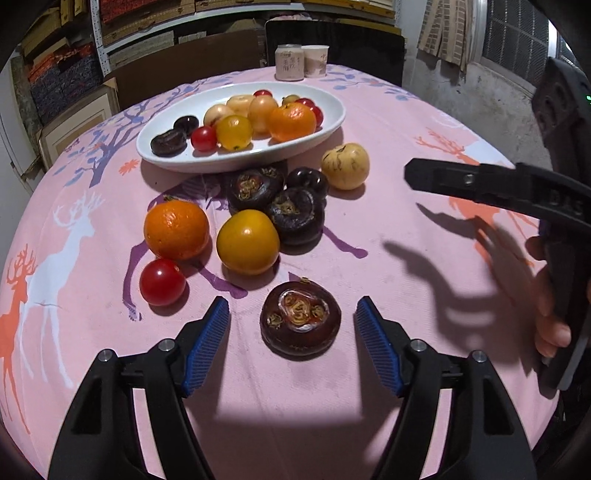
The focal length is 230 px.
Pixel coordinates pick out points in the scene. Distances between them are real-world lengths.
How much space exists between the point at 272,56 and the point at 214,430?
1.401 m

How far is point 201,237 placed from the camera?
0.135 m

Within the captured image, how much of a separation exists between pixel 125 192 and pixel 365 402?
28.2 cm

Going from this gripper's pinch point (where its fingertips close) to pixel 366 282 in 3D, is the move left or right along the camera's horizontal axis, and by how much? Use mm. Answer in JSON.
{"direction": "right", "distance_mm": 48}

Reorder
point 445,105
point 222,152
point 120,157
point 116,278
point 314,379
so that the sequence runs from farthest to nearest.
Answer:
point 445,105
point 120,157
point 222,152
point 116,278
point 314,379

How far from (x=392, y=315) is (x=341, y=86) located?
46.3cm

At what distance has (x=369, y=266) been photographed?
0.477ft

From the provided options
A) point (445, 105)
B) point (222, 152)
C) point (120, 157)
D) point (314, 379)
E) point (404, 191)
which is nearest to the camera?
point (314, 379)

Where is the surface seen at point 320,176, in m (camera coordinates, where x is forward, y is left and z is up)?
(0.164, -0.021, 0.050)

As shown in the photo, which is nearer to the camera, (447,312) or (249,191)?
(447,312)

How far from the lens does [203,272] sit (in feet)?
0.473

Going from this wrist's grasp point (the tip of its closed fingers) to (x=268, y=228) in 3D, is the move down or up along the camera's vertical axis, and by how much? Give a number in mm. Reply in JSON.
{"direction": "up", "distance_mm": 43}

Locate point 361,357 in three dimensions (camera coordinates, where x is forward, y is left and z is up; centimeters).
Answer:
(11.0, -3.8, -6.3)

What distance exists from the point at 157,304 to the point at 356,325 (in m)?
0.119

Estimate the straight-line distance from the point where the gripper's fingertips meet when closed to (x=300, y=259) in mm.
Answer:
32

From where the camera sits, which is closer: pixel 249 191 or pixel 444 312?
pixel 444 312

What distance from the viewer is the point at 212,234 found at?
0.162 m

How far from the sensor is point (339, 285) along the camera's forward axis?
0.138 m

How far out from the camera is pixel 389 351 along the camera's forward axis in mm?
73

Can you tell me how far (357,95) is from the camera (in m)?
0.354

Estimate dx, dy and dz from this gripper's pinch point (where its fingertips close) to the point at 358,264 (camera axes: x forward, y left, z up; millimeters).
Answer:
(16, -44, 20)

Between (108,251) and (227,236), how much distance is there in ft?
0.425

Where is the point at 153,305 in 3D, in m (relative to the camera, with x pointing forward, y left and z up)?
(0.127, 0.092, -0.041)

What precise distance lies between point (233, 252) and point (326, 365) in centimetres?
7.9

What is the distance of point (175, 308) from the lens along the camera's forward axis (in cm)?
12.7

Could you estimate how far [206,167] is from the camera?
167 mm

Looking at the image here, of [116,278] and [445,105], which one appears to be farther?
[445,105]
